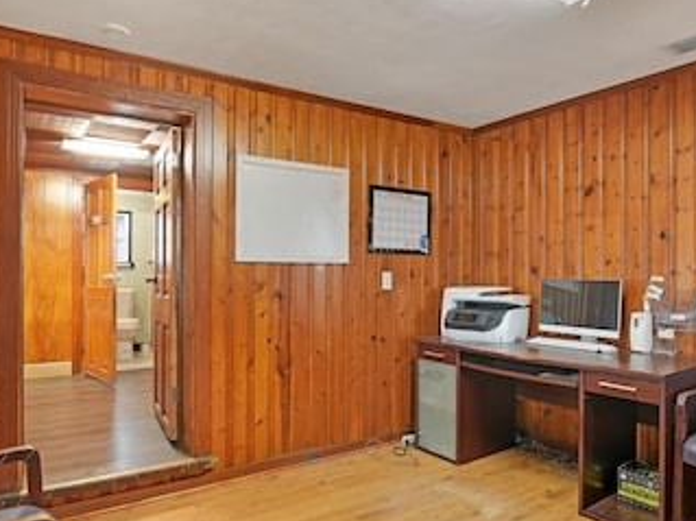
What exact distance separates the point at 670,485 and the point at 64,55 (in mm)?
3554

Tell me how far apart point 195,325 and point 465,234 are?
2263 mm

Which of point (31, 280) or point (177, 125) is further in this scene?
point (31, 280)

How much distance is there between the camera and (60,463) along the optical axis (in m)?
3.13

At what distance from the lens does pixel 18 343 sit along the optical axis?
2608 millimetres

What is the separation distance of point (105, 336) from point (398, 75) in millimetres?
4051

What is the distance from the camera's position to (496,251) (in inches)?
166

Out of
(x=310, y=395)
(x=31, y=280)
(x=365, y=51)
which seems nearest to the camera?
(x=365, y=51)

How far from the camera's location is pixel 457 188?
434cm

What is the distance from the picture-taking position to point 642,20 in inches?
101

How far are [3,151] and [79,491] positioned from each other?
1718 millimetres

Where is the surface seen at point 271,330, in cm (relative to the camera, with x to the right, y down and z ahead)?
(-49, 44, 344)

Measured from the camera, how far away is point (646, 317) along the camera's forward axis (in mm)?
3149

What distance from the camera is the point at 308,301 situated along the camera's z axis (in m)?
3.59

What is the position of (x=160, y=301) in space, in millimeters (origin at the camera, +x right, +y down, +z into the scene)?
(-1365, 305, 3937)

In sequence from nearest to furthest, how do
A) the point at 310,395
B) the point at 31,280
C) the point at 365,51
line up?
the point at 365,51 < the point at 310,395 < the point at 31,280

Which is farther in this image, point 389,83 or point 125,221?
point 125,221

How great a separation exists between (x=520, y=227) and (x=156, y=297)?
277 cm

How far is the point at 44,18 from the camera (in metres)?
2.49

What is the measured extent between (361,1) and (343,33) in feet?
1.09

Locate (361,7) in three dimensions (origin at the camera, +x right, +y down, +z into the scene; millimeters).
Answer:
(50, -1096, 2437)

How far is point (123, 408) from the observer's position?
4507mm

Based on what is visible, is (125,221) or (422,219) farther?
(125,221)
